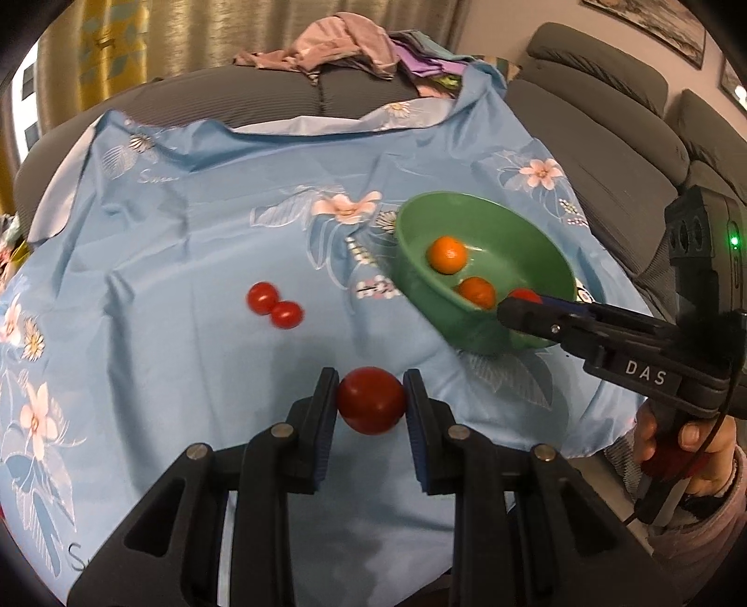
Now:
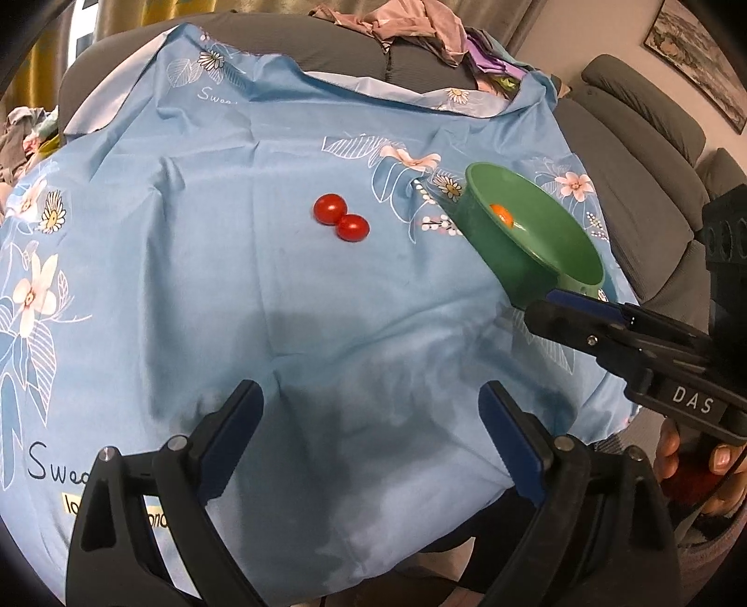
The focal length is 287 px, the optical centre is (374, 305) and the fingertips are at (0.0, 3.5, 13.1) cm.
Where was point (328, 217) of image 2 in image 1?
[262, 308]
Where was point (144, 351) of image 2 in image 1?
[129, 474]
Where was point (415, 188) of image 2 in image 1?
[348, 247]
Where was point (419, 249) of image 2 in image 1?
[358, 320]
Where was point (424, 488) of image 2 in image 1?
[383, 561]
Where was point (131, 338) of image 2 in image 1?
[117, 458]
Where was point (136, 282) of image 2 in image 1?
[109, 410]
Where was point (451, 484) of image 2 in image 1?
[412, 552]
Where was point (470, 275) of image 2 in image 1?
[413, 342]
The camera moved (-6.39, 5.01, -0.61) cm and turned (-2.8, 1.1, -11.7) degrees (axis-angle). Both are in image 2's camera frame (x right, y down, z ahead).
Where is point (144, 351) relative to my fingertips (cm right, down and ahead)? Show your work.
Match in image 1: (129, 474)
Lens distortion: too large to triangulate
Estimated depth: about 12.5 cm
Right of the camera: about -13.3 cm
Down from the camera: about 2.7 cm
From the fingertips = (right, down, depth) - fingertips = (-13.3, 2.7, 12.5) - (0.0, 3.5, 13.1) = (-13.3, -0.8, -0.6) cm
Is that point where the fingertips would close? no
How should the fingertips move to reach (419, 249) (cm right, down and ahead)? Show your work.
Match in image 1: (358, 320)
Lens distortion: small
Corrected for the turn = (358, 320) rotated by (2.8, -1.1, 11.7) degrees = (351, 302)
Disparity in x = 351 - 419 = -68 px
Pixels from centre = 351 - 374 = -23 px
Depth = (focal length * move right - pixels from centre * move ahead) / disparity = (287 * (-6.39) - (-23) * (-0.61)) / (-68) = (-1833.93 - 14.03) / (-68) = -1847.96 / (-68) = 27.2 cm
Right of the camera: about 4.4 cm
Down from the camera: about -5.5 cm
From the fingertips = (right, down, depth) - fingertips = (4.4, -5.5, 27.2) - (0.0, 3.5, 13.1) = (4.4, -9.0, 14.1) cm
Is that point where the fingertips would close? no
